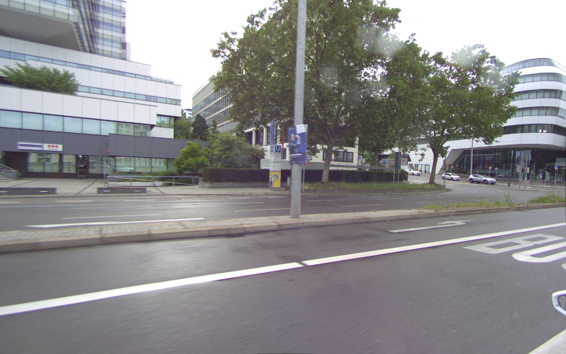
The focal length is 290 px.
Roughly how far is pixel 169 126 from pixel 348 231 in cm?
5803

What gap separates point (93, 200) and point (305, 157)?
11726 millimetres

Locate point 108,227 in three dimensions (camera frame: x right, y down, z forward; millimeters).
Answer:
(-3968, 1045, 6510)

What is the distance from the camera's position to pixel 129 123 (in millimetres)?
37005

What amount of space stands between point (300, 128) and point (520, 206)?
14.2 m

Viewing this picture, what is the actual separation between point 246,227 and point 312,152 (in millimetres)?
17373

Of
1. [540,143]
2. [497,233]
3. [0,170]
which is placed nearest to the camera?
[497,233]

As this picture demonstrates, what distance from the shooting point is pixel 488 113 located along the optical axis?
36320 mm

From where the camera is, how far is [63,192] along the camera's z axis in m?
17.7

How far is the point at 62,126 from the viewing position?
33.5m

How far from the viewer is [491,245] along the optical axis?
21.8 feet

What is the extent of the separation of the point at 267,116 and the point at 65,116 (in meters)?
24.4

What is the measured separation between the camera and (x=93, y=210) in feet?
35.5

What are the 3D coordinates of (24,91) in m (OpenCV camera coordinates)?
(-28.14, -9.03, 31.26)

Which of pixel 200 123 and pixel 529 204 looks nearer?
pixel 529 204

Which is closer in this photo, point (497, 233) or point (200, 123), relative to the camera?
point (497, 233)

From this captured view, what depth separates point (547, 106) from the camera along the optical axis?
6357cm

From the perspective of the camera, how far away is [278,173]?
25.8 metres

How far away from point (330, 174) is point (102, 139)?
28.0 meters

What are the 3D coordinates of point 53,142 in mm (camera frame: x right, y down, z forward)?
(-26426, -3975, 33098)

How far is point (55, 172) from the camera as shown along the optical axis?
34669 millimetres

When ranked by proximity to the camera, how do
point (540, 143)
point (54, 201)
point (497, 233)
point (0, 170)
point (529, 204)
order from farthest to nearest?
point (540, 143)
point (0, 170)
point (529, 204)
point (54, 201)
point (497, 233)

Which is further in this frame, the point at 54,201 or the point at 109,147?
the point at 109,147
